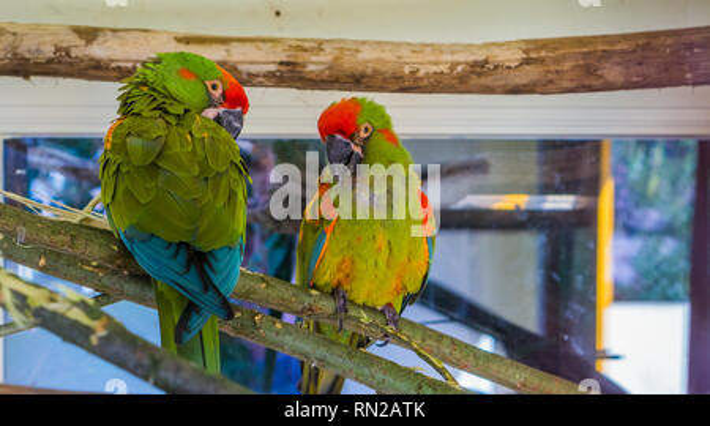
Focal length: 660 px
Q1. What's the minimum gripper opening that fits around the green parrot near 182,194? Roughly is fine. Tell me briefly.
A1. About 147 mm across.

